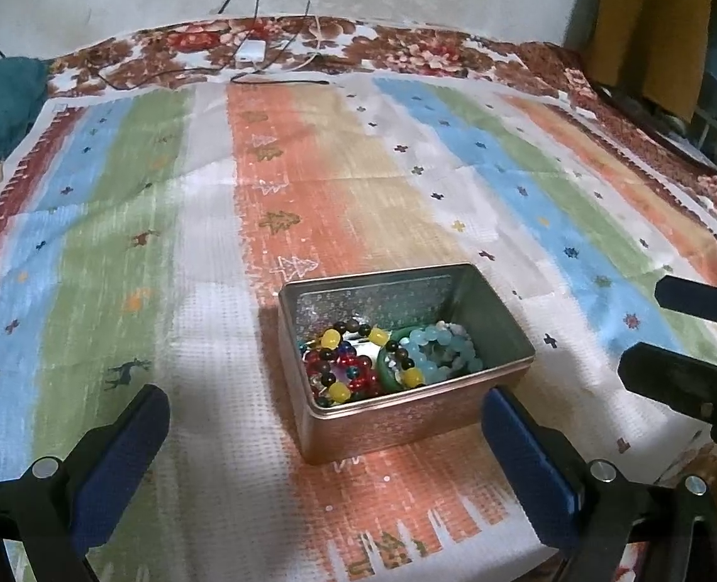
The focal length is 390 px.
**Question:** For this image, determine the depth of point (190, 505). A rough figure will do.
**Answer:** 0.18m.

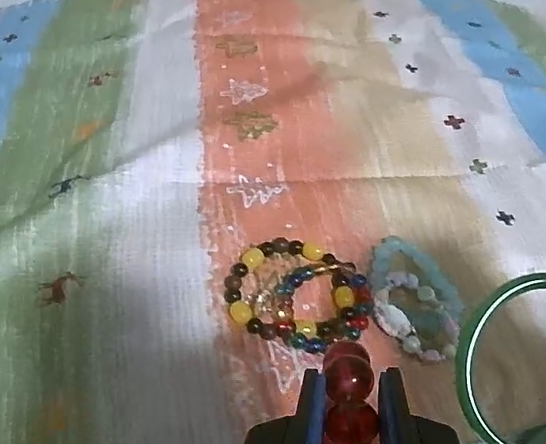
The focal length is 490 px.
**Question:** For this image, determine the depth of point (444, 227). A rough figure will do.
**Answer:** 0.34m.

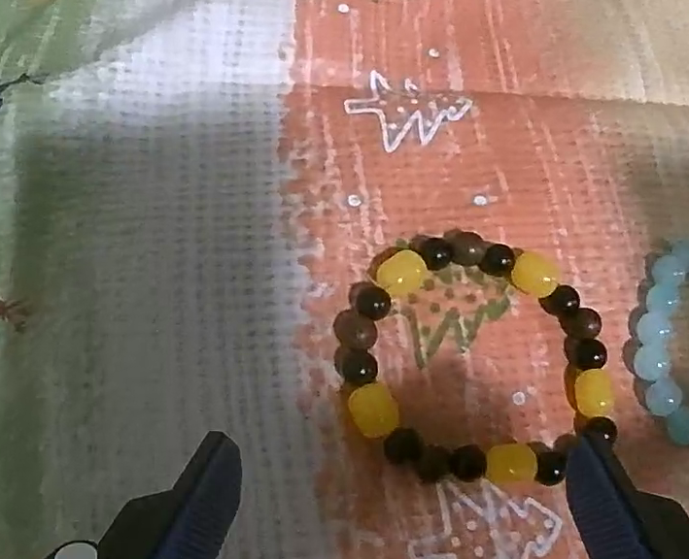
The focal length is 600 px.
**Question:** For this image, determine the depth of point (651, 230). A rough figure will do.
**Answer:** 0.18m.

